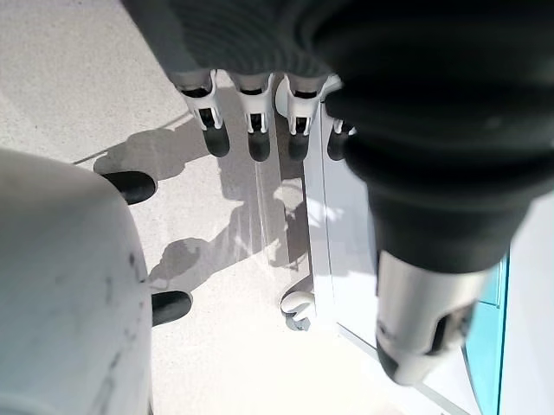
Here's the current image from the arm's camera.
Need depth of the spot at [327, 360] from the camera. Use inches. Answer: 32.5 inches
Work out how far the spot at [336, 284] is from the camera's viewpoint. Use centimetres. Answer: 53.5 centimetres
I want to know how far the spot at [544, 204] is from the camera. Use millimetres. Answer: 238 millimetres
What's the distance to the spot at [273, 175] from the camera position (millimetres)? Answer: 675 millimetres
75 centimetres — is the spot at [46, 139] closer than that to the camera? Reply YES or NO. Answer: YES
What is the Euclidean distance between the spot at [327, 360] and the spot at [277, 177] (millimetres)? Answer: 584 millimetres
